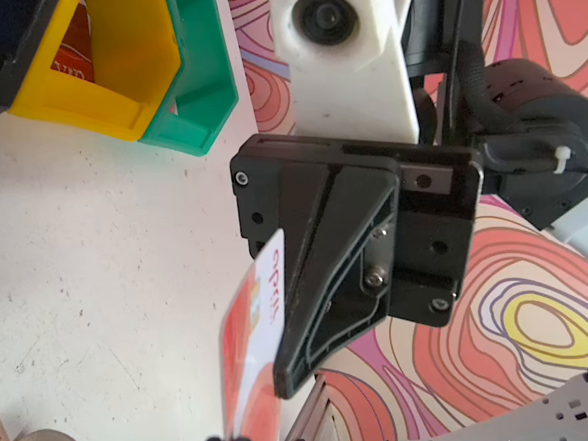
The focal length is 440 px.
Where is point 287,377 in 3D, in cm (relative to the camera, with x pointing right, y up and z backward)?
(-0.3, -4.4, -13.3)

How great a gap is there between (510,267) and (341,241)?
65.5cm

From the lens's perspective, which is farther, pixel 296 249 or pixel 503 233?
pixel 503 233

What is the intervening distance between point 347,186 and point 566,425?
0.332m

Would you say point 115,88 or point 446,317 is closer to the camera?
point 446,317

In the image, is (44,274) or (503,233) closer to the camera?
(44,274)

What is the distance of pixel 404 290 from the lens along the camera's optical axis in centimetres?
19.6

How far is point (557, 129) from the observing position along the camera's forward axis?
230 mm

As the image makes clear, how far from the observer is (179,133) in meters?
0.374

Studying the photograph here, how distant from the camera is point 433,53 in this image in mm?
236

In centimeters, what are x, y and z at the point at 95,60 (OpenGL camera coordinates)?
(-15.6, 11.8, -32.0)

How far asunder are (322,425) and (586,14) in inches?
27.04

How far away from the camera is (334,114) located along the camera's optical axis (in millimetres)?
185

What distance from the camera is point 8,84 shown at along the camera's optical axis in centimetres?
19.7

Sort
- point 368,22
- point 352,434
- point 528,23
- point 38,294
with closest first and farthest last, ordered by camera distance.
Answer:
point 368,22, point 38,294, point 528,23, point 352,434

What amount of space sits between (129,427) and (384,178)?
0.240 meters

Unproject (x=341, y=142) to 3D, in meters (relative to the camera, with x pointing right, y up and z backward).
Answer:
(0.018, 0.031, -0.189)

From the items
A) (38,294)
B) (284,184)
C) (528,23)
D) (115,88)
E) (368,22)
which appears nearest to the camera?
(368,22)

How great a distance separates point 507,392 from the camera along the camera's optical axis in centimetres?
73.7

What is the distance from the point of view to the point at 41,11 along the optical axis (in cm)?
19.1

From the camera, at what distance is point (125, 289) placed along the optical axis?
0.314 meters

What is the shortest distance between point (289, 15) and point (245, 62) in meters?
0.730

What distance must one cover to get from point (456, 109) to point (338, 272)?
132 millimetres
